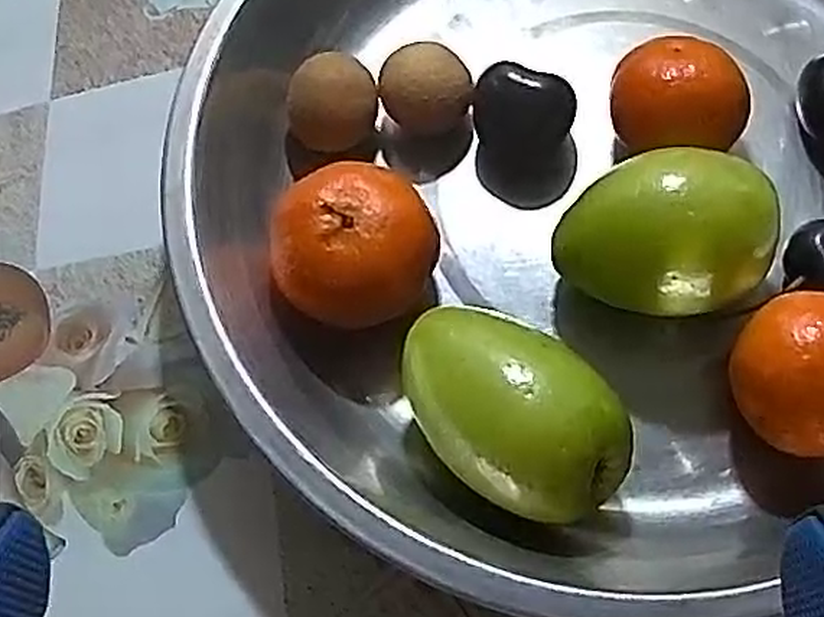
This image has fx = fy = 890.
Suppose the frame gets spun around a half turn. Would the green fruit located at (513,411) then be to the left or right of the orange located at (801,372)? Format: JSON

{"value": "right"}

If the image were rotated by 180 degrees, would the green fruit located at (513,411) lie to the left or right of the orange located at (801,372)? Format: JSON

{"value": "right"}

